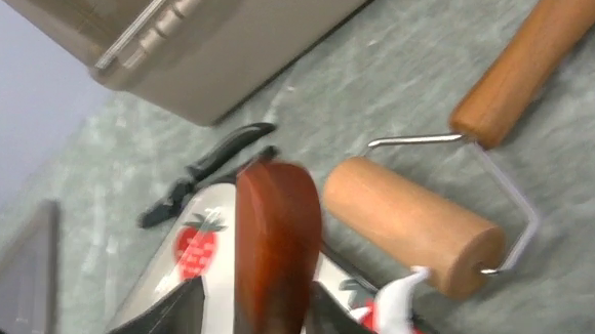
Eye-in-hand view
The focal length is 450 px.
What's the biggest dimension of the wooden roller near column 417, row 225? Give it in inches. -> 3.8 inches.
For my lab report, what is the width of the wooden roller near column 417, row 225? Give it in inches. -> 1.5 inches.
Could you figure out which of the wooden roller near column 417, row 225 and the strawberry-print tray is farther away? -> The strawberry-print tray.
